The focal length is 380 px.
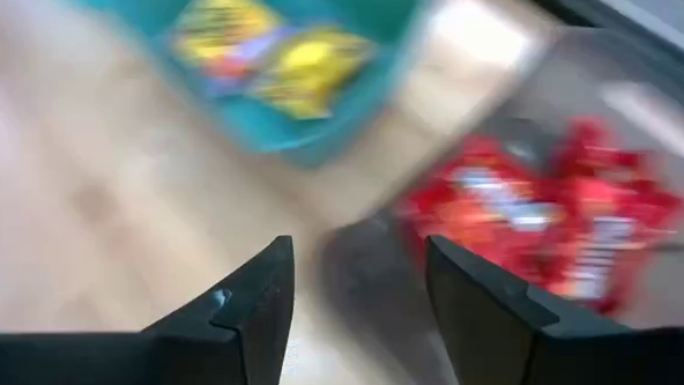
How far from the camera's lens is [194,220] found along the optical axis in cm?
27.2

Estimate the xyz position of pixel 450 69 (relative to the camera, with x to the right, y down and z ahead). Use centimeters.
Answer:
(8.0, -9.1, 28.1)

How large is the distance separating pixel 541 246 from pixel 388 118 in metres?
0.133

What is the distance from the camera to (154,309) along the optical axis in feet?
0.847

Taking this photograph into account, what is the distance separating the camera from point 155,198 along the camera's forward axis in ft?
0.917

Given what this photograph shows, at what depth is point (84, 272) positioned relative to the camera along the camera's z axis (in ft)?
0.886

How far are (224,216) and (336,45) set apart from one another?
0.473 ft

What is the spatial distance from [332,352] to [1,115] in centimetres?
34.1

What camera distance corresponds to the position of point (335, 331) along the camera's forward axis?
0.243 metres

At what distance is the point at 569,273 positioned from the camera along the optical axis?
0.201 meters

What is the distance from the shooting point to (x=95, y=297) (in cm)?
26.5

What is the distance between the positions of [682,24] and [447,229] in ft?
0.737

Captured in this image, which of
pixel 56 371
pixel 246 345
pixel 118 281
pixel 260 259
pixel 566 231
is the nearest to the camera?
pixel 56 371

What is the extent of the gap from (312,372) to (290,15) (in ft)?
0.868

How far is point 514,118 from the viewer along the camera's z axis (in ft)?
0.865

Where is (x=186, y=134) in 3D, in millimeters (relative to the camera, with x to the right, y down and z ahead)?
(-122, -45, 290)

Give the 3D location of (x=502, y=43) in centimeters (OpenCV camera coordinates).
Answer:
(11.9, -11.1, 28.2)

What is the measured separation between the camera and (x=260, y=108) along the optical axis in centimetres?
28.1

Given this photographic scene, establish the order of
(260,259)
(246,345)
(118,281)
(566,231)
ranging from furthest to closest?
(118,281) > (566,231) > (260,259) > (246,345)

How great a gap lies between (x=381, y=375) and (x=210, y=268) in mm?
134

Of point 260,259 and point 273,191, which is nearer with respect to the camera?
point 260,259

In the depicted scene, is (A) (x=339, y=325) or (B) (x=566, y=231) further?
(A) (x=339, y=325)
